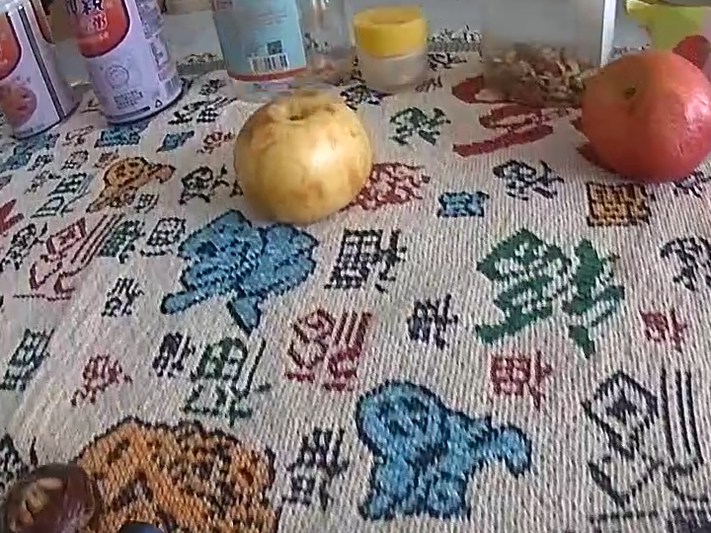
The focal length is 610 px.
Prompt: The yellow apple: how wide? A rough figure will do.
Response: 6 cm.

